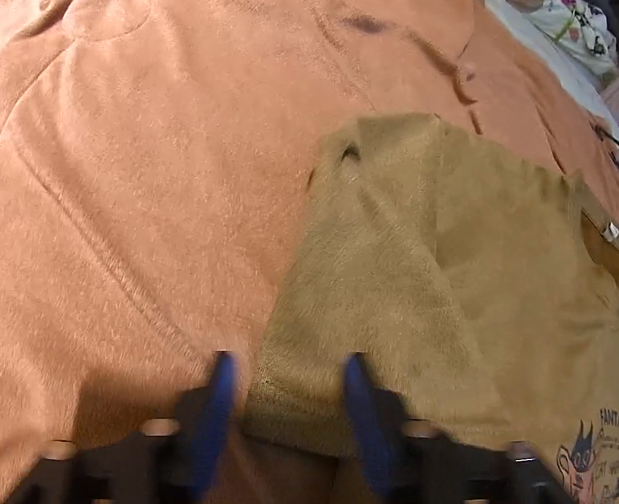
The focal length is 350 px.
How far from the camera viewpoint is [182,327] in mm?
106

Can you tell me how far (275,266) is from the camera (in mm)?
129

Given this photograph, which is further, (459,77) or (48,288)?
(459,77)

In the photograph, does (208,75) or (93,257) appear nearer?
(93,257)

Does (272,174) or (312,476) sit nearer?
(312,476)

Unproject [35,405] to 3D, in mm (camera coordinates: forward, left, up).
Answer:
(76, 84, -47)

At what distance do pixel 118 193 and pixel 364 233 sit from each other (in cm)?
9.7

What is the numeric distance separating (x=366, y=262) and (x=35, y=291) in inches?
4.82

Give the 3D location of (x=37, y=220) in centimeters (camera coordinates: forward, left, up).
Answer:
(9.8, 9.7, 1.3)

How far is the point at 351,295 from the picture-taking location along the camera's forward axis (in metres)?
0.129

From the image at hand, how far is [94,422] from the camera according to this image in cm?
8.3

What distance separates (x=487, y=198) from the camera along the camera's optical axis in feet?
0.629

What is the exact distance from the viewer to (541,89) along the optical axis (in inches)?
13.82

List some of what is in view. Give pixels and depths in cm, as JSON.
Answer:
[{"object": "tan T-shirt", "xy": [540, 285], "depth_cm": 19.0}, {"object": "orange blanket", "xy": [56, 216], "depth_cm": 10.2}]

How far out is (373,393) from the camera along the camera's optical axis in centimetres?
8.9

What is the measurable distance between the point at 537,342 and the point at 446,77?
18.5 centimetres

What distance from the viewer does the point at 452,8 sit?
318mm

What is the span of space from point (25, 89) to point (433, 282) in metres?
0.205
